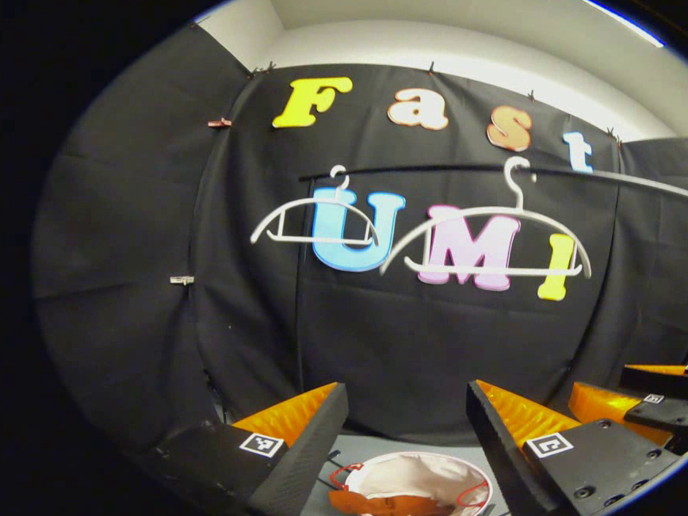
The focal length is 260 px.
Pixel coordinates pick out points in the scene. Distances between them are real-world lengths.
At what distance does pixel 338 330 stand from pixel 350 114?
36.59 inches

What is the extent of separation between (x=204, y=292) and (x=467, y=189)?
1101mm

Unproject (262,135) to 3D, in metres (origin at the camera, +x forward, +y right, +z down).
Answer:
(0.883, -0.361, -0.549)

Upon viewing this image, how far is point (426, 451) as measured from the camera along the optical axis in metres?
0.855

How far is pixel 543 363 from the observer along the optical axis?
29.47 inches

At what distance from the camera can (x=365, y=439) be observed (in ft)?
3.163

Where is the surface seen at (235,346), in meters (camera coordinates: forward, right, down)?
(0.943, -0.478, 0.403)

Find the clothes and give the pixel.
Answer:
(391, 506)

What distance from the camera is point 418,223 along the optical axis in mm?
832

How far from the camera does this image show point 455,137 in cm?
80.3

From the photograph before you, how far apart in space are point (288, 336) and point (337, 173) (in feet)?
2.325

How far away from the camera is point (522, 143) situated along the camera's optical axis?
0.745 meters

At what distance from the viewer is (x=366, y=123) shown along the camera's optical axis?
0.843 meters

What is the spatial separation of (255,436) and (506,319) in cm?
94.5

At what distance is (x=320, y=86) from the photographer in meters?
0.848

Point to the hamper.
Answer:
(416, 479)
